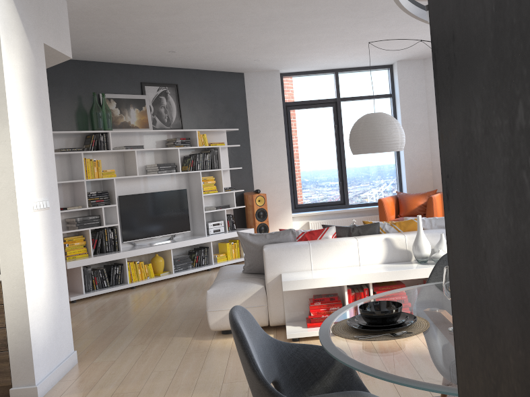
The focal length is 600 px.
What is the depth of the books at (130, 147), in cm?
800.1
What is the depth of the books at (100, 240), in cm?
763.8
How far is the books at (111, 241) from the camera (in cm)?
773.3
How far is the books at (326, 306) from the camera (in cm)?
493.8
